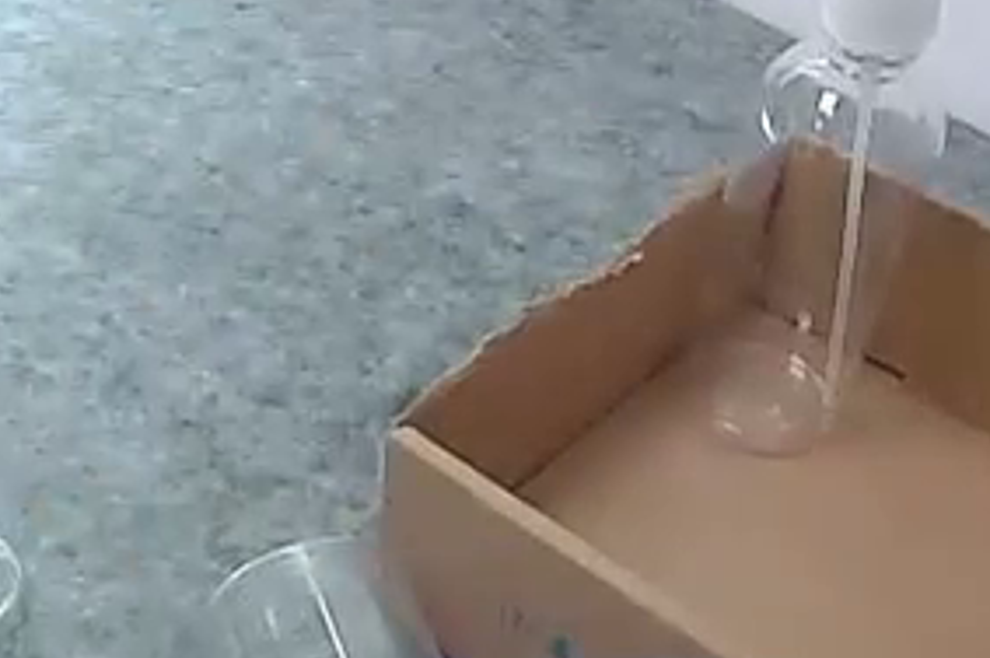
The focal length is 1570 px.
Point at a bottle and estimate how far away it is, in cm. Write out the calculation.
Pixel: (844, 92)
Opposite edges: (764, 124), (939, 155)
Span in pixels = √((939 - 764)² + (155 - 124)²) = 178 px
True span ≈ 3.8 cm
Depth = focal length × true span / span in pixels = 1570 × 3.8 / 178 = 33.5 cm
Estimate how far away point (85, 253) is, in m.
0.41
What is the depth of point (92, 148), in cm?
43.8
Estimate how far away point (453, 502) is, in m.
0.30
